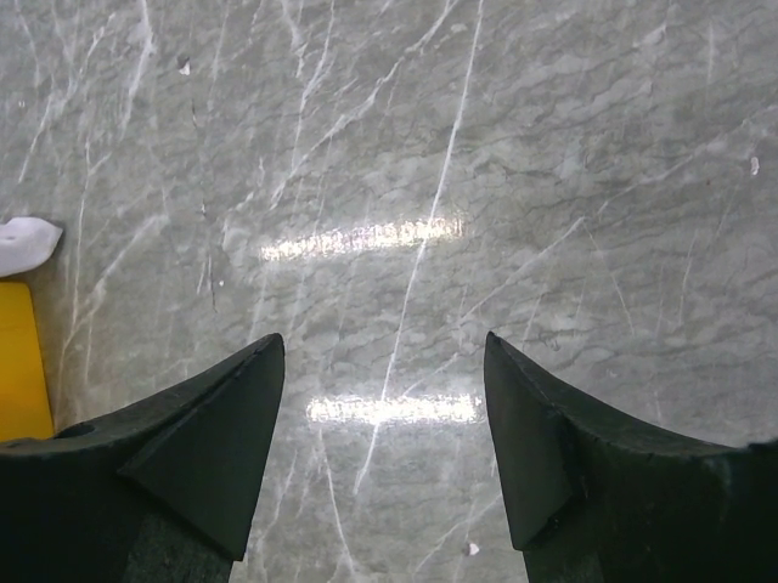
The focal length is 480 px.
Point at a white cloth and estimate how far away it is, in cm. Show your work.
Pixel: (28, 237)
Opposite edges: (30, 218), (30, 269)
Size in the image = 269 - 218 = 51 px
True size ≈ 4.2 cm
Depth = focal length × true size / size in the image = 480 × 4.2 / 51 = 39.5 cm
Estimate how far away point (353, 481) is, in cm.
31.6
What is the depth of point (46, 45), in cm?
39.4
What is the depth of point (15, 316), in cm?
39.0
